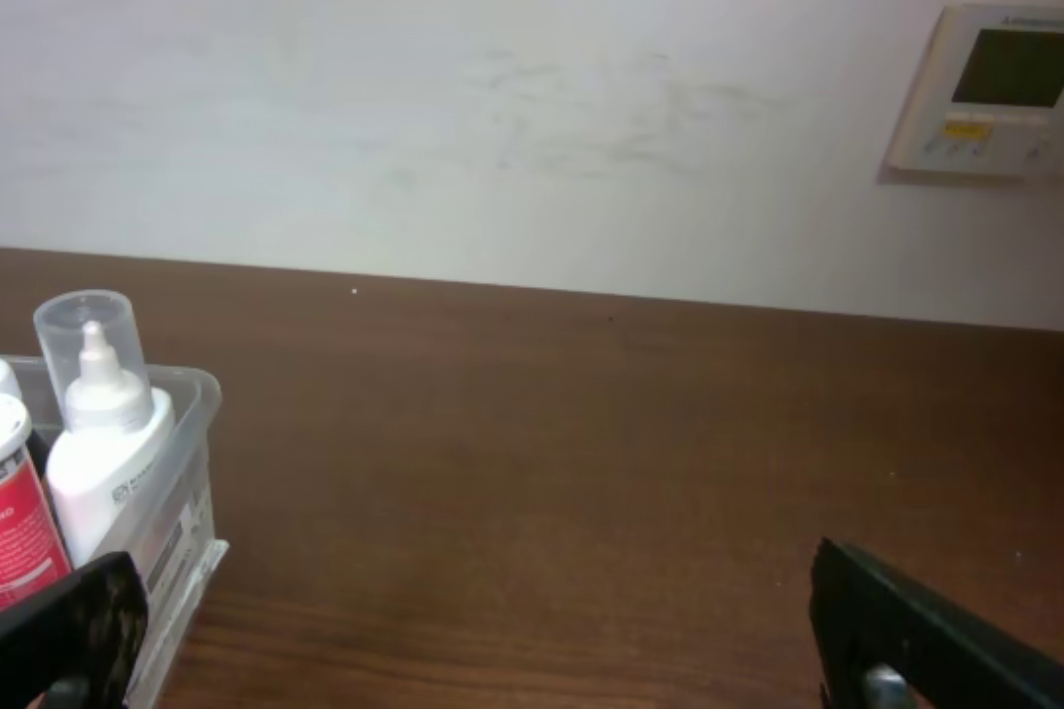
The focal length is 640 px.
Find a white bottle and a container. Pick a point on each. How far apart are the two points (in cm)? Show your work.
White bottle: at (117, 414), depth ≈ 23.0 cm
Container: at (162, 530), depth ≈ 23.0 cm
Difference across the image ≈ 4.5 cm
Depth difference = 23.0 - 23.0 = 0.0 cm
Straight-line distance = sqrt(difference across the image^2 + depth difference^2) = sqrt(4.5^2 + 0.0^2) = 4.5 cm
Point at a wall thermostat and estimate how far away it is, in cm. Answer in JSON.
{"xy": [994, 121], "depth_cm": 51.4}
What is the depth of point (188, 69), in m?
0.556
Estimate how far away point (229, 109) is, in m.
0.570
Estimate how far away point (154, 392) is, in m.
0.258
